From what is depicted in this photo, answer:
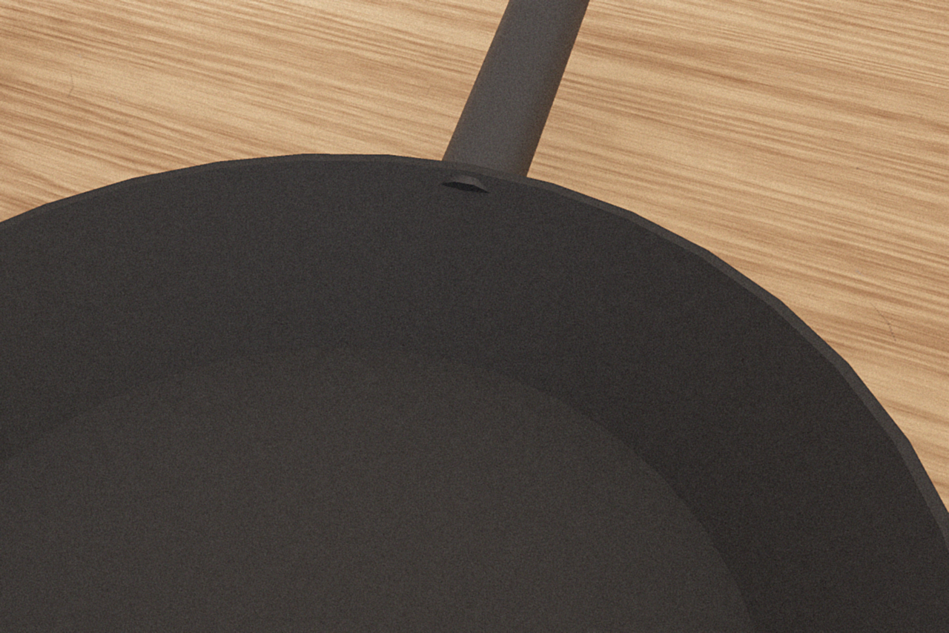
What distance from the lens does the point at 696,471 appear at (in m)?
0.247

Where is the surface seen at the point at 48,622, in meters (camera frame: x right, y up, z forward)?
(-0.087, -0.063, 0.229)

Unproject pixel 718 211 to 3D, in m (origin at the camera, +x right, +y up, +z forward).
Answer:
(0.072, 0.031, 0.330)

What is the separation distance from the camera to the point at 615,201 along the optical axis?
1.095ft

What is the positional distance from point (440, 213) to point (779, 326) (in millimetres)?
87

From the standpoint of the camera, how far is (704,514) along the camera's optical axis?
0.244 m

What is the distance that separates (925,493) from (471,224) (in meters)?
0.122

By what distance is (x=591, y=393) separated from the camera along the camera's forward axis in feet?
0.873

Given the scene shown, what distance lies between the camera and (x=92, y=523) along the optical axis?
0.247 m

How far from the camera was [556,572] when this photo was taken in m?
0.236

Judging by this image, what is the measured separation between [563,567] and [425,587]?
0.097 ft

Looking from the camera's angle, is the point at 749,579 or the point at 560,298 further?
the point at 560,298

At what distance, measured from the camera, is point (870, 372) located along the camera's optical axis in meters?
0.282

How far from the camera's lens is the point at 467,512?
0.813 ft

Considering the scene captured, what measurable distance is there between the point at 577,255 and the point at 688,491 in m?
0.060

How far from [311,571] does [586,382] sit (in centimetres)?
7.8

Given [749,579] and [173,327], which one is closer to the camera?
[749,579]

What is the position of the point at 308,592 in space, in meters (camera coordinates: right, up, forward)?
(-0.035, -0.058, 0.234)

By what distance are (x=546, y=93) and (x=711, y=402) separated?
0.097 meters

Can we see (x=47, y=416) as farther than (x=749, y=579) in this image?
Yes

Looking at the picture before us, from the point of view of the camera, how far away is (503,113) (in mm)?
282
